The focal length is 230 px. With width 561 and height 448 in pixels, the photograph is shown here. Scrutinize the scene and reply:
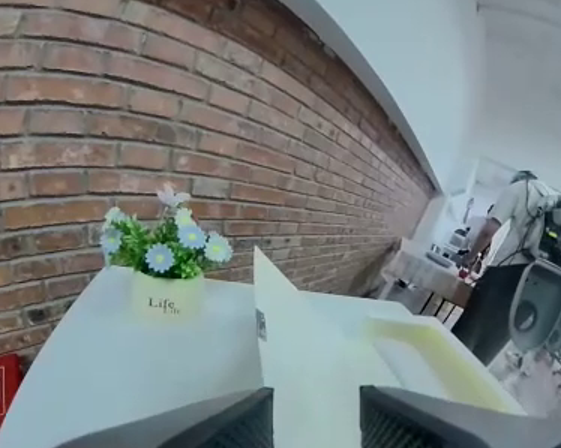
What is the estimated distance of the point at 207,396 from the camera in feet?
0.737

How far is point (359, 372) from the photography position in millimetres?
316

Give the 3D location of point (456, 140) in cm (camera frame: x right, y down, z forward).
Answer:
(168.3, -93.0, 188.0)

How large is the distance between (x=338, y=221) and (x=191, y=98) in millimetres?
901

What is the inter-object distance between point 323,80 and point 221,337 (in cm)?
84.2

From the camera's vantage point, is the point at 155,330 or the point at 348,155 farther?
the point at 348,155

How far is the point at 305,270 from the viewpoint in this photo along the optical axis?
1157 millimetres

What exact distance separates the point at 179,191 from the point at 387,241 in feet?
6.393

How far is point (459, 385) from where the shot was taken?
0.281 meters

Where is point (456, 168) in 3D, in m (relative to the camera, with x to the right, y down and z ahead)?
(2.234, -0.844, 2.498)

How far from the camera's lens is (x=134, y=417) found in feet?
0.568

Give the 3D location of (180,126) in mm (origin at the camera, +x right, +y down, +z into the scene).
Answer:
(-234, -235, 526)

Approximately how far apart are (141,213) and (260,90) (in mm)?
448

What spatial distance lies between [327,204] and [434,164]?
121.0 centimetres

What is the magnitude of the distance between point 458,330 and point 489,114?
2882 millimetres

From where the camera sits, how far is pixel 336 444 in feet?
0.610

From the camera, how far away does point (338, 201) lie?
112.2cm

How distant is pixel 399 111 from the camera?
3.075 feet

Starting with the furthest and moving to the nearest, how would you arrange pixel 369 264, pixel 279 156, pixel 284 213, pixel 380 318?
pixel 369 264, pixel 284 213, pixel 279 156, pixel 380 318

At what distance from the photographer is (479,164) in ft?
8.111

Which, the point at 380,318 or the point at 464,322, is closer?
the point at 380,318

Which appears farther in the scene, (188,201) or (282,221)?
(282,221)

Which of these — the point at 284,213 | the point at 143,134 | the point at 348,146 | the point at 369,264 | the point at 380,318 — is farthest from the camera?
the point at 369,264
